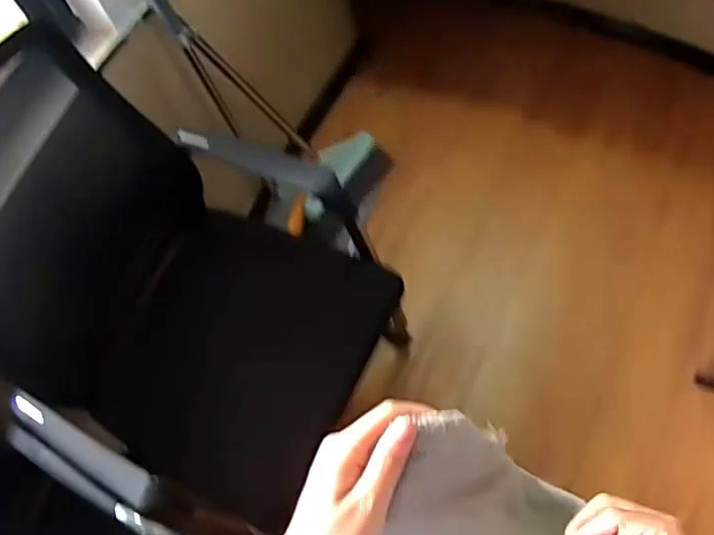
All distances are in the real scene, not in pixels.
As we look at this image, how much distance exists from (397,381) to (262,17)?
0.909 metres

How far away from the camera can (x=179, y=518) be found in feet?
2.774

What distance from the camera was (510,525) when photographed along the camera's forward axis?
1.222ft

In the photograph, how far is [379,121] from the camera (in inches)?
68.66

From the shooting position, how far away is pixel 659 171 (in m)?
1.504

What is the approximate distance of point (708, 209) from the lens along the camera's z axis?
4.743ft

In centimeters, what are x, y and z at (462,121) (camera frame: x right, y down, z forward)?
(28.3, -41.5, 170.3)

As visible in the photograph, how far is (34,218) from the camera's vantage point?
96.5cm

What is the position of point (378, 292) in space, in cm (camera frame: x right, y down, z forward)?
(3.6, 4.3, 106.3)

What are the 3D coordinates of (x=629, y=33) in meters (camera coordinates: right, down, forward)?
(0.795, -0.762, 1.704)

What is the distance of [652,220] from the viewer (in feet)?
4.858

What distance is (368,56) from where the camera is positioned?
1838 millimetres

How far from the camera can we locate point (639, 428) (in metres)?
1.250
